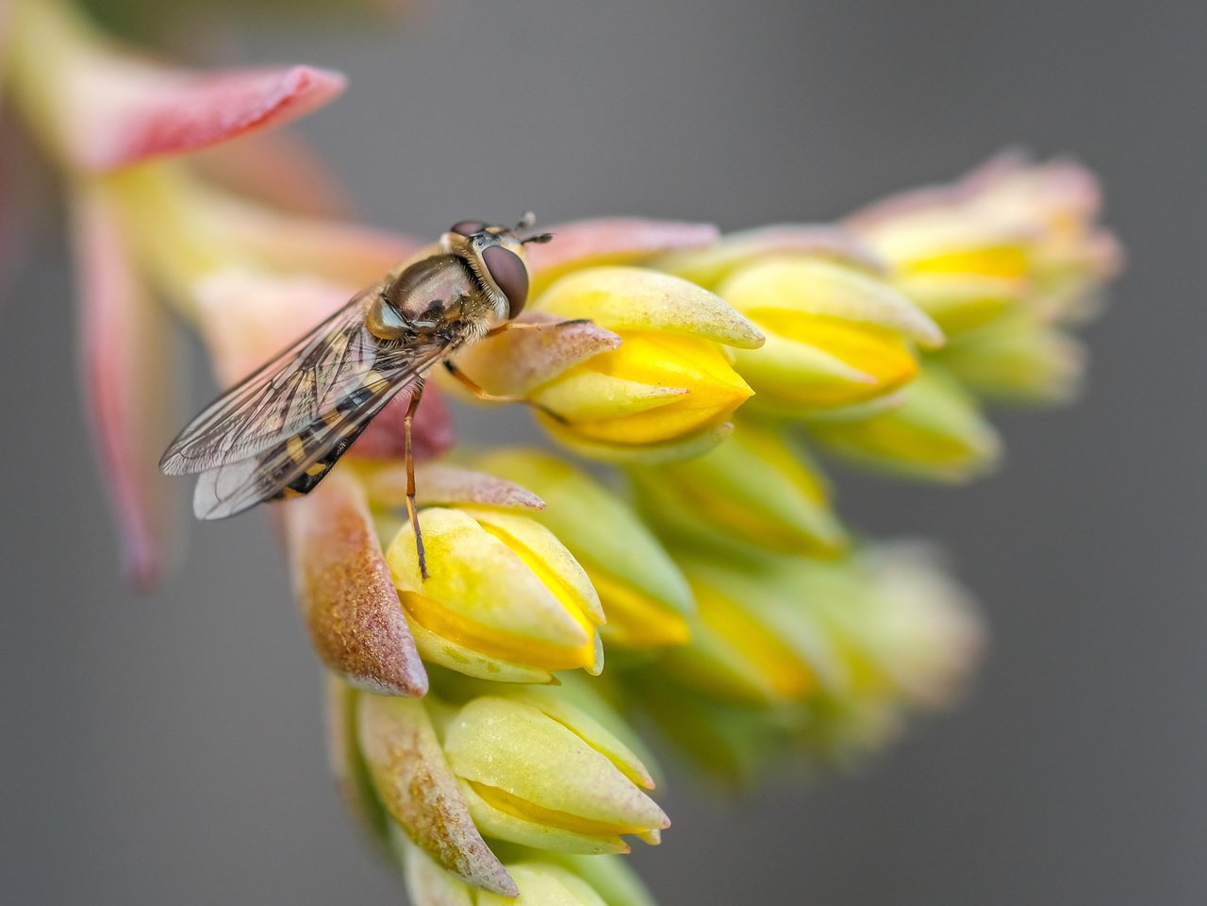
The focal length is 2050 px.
Relative to the camera, the pink petal at (124, 380) sits at a depth of fifty-three millimetres.
The image puts the yellow flower bud at (996, 241) at a depth of fifty millimetres.
The camera's distance to the succulent flower at (637, 369) comes out to forty-four millimetres.
The fly sits forty-eight millimetres from the camera.
